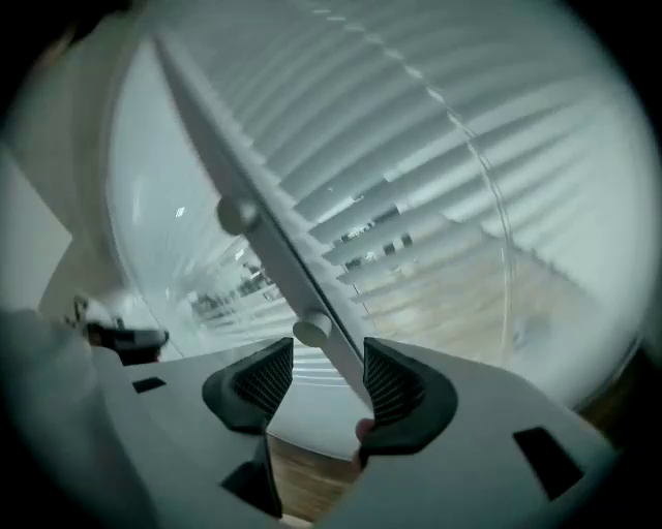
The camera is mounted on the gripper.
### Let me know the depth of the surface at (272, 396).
0.066 m.

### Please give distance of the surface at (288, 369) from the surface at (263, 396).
0.030 m.

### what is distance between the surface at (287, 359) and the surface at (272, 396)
0.024 m.

